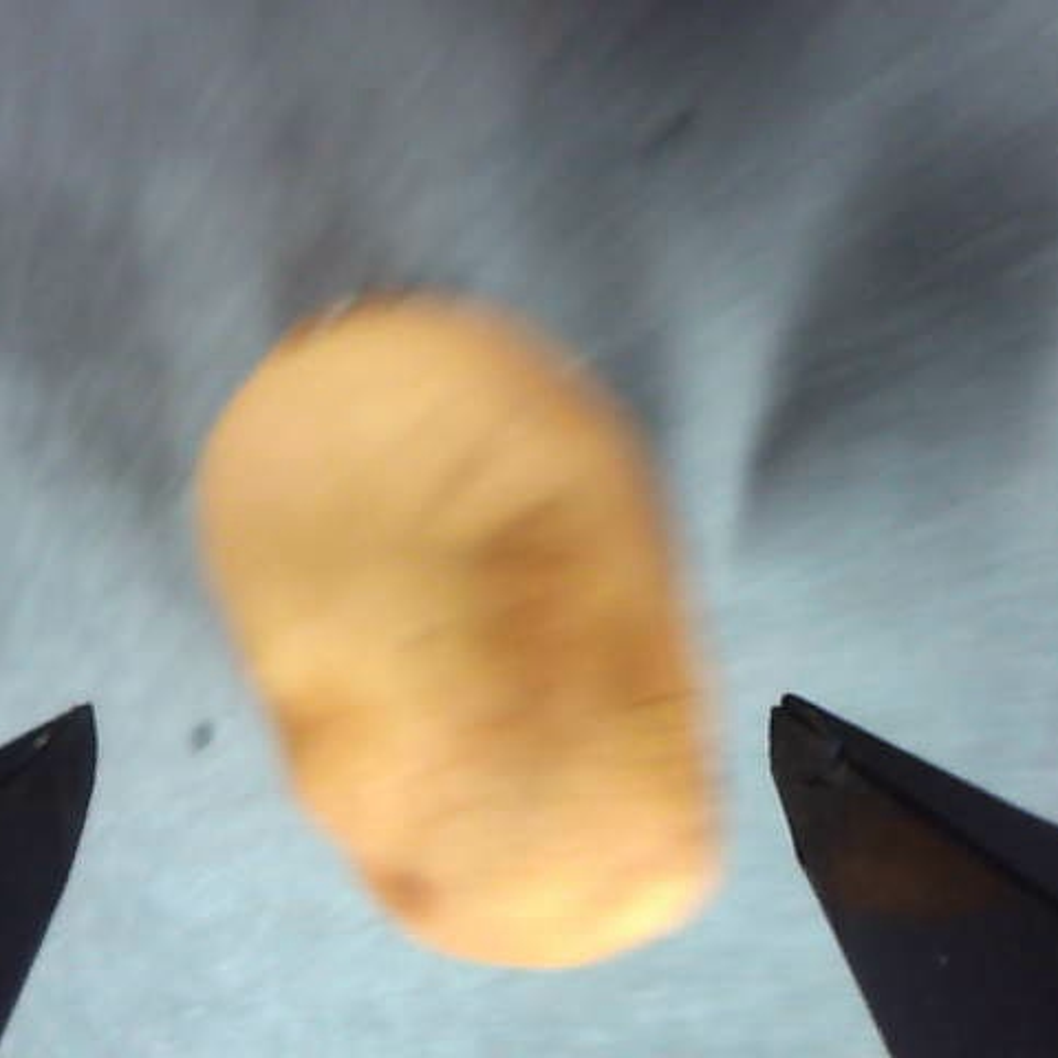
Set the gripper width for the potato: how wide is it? 54 mm
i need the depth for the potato 110 mm
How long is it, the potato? 89 mm
